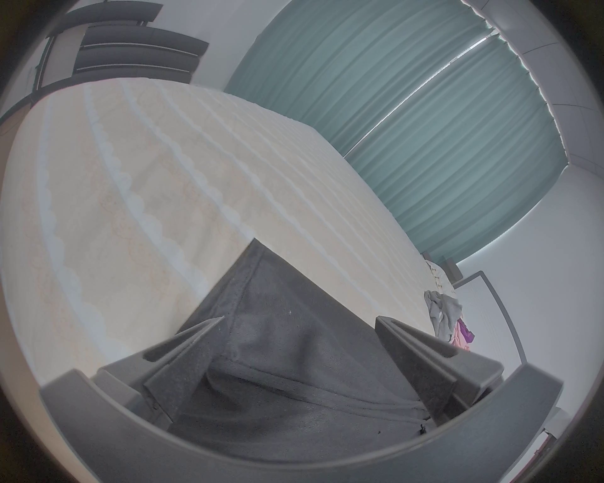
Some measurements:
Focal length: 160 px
distance from camera to pixel (342, 213)? (in m)
Answer:
0.384
Estimate the depth separation of pixel (386, 287) relative to pixel (196, 312). (in m)
Answer:
0.237
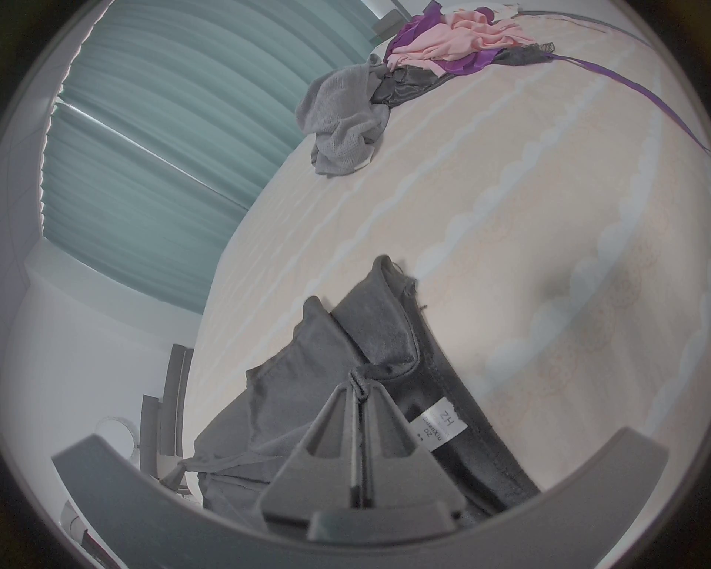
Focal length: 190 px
distance from camera to pixel (205, 244)? (in m)
Answer:
1.438
Estimate the depth separation of pixel (260, 300) relative to pixel (324, 215). (in m)
Answer:
0.039
